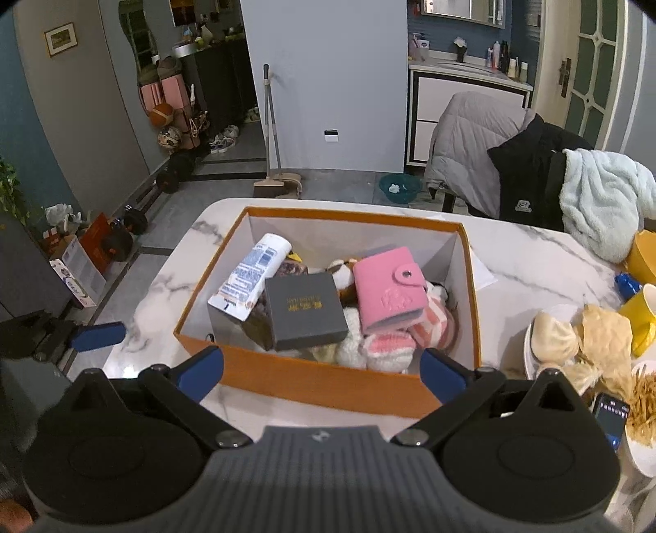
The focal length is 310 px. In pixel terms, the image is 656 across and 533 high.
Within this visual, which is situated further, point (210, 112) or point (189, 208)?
point (210, 112)

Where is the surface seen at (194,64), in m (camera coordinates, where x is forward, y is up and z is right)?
(2.136, 1.961, -1.235)

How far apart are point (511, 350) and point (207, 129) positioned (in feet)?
10.209

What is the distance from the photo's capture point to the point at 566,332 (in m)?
0.292

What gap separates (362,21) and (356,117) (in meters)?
0.644

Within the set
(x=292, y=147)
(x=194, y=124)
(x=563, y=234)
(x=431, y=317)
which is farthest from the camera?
(x=194, y=124)

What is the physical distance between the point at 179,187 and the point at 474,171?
89.41 inches

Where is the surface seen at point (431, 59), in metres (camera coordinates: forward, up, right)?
(1.623, 1.480, 0.716)

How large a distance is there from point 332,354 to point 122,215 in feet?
7.598

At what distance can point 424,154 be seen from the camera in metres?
1.875

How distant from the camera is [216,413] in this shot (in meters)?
0.341

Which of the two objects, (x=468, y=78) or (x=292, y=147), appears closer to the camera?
(x=468, y=78)

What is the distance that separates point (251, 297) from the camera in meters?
0.340

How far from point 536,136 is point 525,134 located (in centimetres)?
3.5

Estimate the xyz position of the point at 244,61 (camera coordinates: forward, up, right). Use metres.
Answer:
(2.665, 2.346, -0.919)

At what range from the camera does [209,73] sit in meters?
2.349

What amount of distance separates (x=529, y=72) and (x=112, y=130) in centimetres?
305.0

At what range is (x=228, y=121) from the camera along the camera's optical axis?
2.883 metres

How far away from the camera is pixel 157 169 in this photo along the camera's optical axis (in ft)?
7.703

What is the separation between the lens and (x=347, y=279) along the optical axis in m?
0.395

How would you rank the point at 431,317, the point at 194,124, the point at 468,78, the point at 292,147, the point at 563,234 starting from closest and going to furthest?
1. the point at 431,317
2. the point at 563,234
3. the point at 468,78
4. the point at 292,147
5. the point at 194,124

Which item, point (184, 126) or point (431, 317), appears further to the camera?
point (184, 126)

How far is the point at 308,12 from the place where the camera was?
49.91 inches
